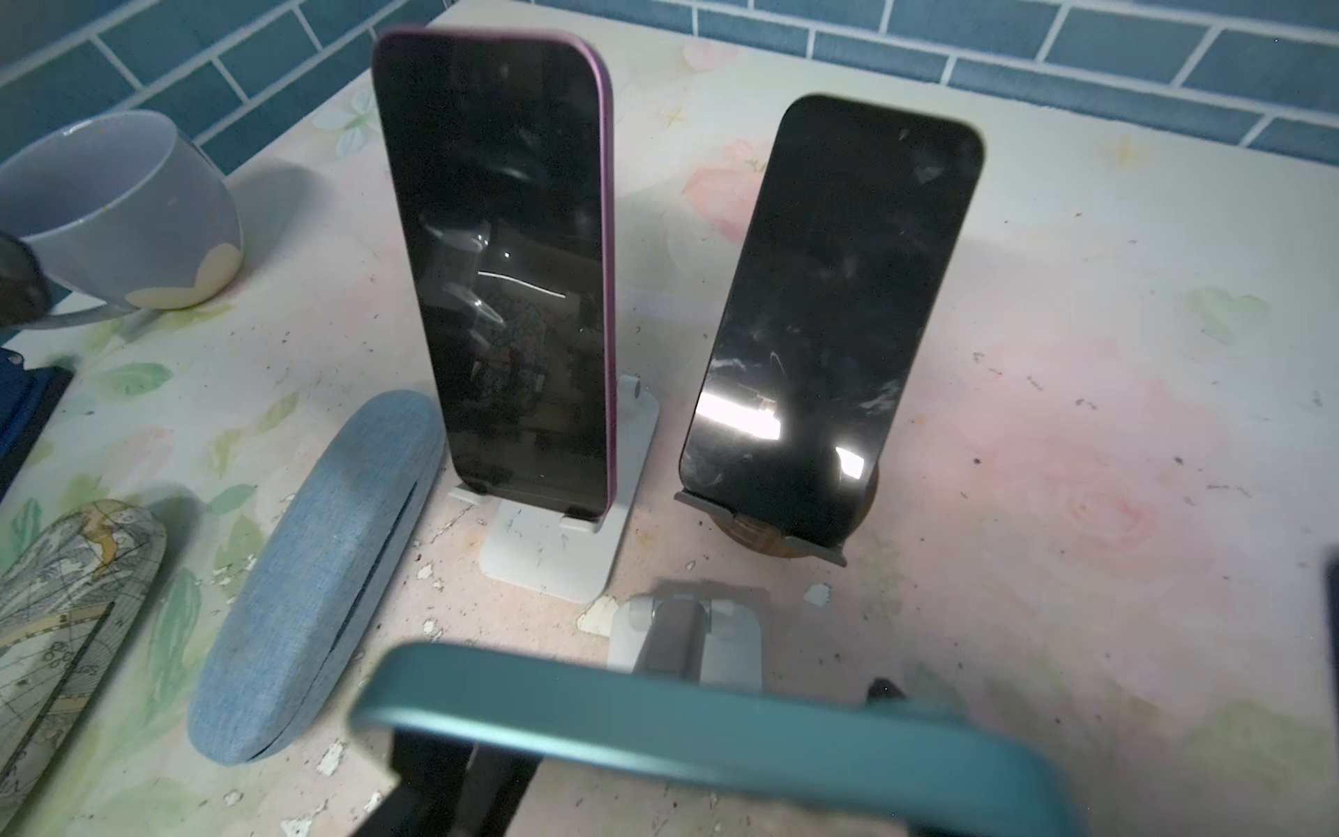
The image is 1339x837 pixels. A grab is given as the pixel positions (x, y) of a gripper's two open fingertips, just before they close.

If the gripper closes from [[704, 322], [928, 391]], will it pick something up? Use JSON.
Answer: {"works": true}

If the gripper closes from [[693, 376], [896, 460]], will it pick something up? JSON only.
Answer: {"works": true}

